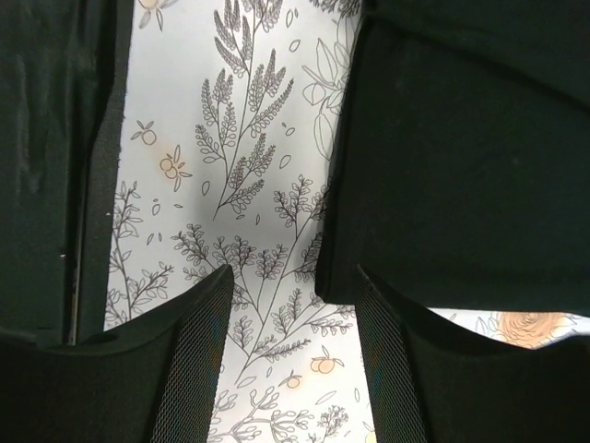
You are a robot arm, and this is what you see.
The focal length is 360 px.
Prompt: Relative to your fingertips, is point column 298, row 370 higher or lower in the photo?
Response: Point column 298, row 370 is lower in the photo.

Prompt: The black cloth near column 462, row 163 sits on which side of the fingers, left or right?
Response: Should be right.

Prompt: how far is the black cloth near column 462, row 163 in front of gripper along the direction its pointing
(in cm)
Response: 5.5 cm.

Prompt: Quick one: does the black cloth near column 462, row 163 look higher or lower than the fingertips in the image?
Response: In the image, the black cloth near column 462, row 163 appears higher than the fingertips.

